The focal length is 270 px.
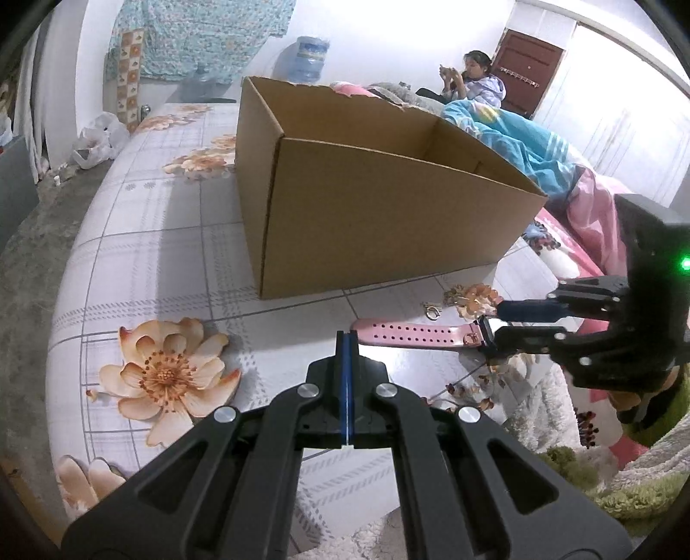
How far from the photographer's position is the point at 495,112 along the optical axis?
71.8cm

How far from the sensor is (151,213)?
19.4cm

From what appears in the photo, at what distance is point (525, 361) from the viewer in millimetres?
207

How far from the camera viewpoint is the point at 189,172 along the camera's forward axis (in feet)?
0.836

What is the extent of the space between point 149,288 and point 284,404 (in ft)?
0.478

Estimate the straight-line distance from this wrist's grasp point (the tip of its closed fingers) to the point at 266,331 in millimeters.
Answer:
60

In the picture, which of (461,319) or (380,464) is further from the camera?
(461,319)

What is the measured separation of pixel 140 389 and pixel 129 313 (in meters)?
0.055

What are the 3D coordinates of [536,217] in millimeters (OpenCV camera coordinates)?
(378, -114, 420)

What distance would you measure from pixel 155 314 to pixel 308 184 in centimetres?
12.8

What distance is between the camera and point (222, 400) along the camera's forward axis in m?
0.122

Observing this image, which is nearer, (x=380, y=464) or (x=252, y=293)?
(x=380, y=464)

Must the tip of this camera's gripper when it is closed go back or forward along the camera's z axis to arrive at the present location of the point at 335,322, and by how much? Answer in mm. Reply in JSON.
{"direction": "forward", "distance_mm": 52}

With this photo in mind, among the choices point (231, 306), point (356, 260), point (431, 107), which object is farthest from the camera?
point (431, 107)

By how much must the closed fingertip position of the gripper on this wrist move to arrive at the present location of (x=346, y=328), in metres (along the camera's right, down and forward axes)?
(0.000, 0.003, 0.051)

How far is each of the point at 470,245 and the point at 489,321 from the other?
7.4cm

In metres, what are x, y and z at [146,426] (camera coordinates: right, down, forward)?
(-0.106, 0.081, 0.093)

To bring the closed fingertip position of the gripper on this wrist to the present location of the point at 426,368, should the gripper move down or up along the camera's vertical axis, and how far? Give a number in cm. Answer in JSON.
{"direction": "down", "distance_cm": 3.3}

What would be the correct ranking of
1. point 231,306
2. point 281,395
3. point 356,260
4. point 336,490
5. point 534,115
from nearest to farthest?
point 281,395 → point 336,490 → point 231,306 → point 356,260 → point 534,115

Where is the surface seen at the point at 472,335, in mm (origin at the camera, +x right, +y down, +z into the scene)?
(106, 52, 201)

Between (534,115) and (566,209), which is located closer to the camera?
(566,209)

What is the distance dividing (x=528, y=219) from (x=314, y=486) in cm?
31.4

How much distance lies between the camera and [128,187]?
0.675 ft

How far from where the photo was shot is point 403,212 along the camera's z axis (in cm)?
16.4

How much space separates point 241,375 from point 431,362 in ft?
0.433

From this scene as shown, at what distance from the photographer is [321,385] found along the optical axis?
85mm

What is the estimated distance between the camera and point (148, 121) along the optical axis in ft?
1.126
